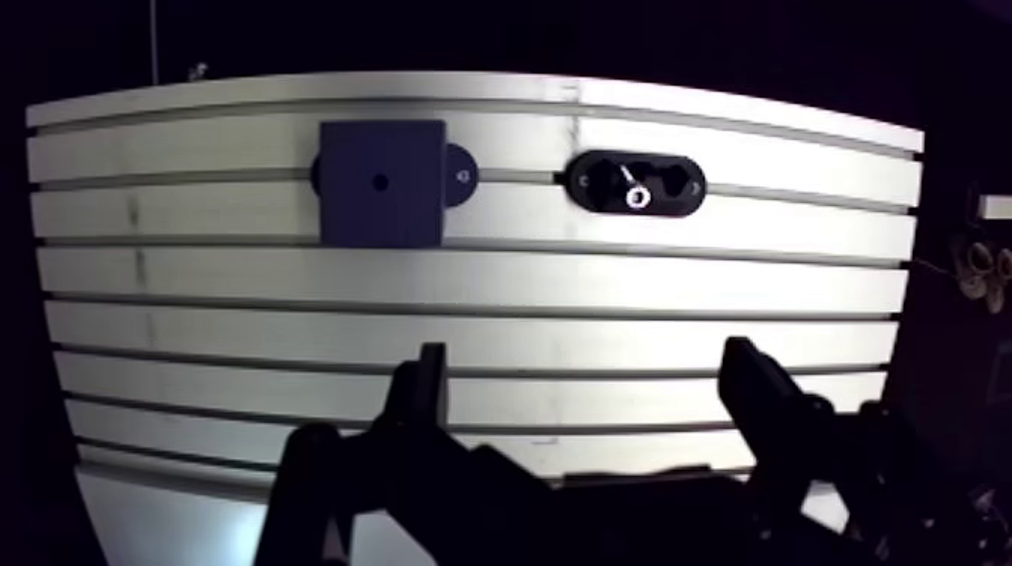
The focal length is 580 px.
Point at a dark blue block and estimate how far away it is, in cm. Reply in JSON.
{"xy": [381, 155], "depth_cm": 33.1}
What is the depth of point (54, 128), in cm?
38.7
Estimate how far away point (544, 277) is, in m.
0.424
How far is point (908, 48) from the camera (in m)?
1.218
